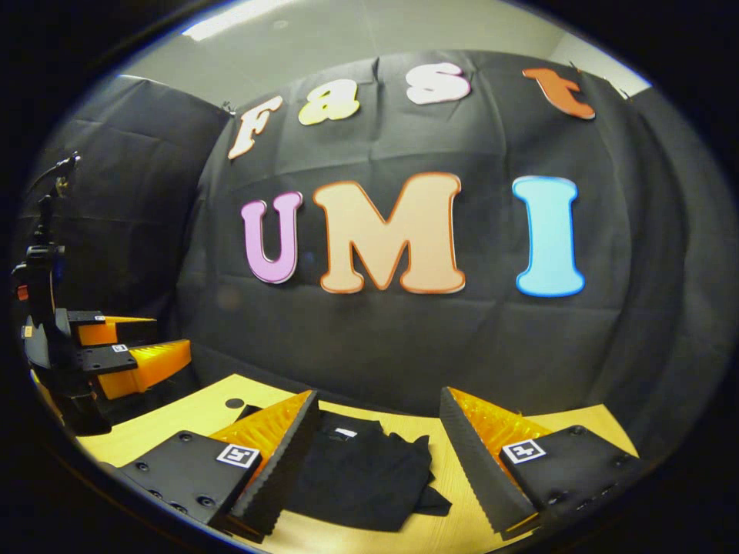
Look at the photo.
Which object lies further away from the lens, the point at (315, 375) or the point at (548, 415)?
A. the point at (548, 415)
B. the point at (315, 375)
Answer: B. the point at (315, 375)
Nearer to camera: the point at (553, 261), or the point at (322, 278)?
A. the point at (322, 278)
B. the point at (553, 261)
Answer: B. the point at (553, 261)
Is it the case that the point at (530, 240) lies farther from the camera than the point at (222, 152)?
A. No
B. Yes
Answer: A. No
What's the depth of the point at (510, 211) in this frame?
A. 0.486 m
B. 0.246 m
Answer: A. 0.486 m
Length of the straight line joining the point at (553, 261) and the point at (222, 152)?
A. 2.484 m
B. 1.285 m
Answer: B. 1.285 m
